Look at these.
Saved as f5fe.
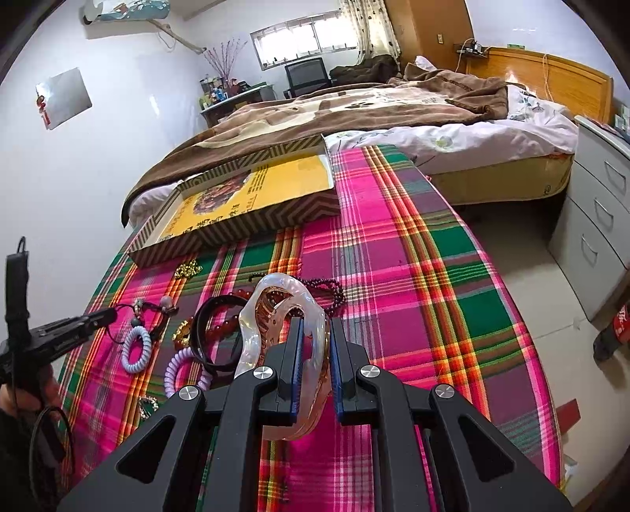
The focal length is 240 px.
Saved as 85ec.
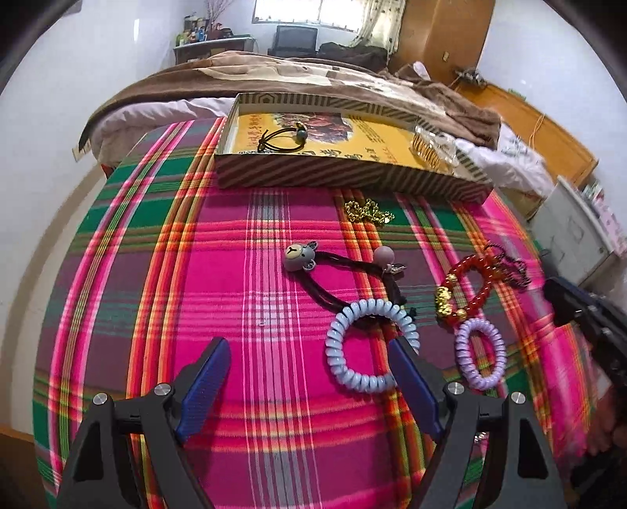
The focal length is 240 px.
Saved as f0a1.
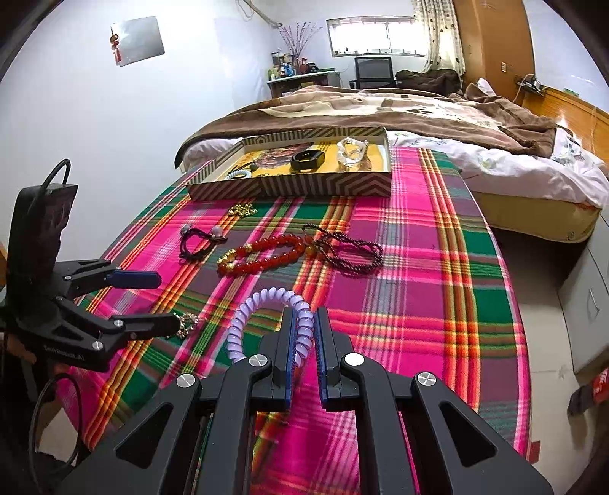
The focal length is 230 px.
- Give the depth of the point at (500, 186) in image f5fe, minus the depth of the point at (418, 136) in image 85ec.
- 298 millimetres.
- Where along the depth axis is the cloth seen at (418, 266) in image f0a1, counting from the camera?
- ~191 millimetres.
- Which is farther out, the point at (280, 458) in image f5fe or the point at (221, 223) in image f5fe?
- The point at (221, 223) in image f5fe.
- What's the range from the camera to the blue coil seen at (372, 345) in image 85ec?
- ~133 millimetres.
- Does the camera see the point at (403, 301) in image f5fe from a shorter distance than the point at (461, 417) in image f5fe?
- No.
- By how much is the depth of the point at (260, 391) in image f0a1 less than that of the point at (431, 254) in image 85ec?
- 117 millimetres.
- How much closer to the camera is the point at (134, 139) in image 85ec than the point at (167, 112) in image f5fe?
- 1140 millimetres.
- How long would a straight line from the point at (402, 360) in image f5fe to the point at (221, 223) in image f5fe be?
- ~233 millimetres.
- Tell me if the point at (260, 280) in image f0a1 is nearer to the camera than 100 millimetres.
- No.
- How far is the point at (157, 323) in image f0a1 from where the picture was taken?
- ~140 millimetres.
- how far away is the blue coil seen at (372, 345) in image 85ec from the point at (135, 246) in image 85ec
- ~180 millimetres.
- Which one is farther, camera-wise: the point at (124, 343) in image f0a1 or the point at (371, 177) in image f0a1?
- The point at (371, 177) in image f0a1.
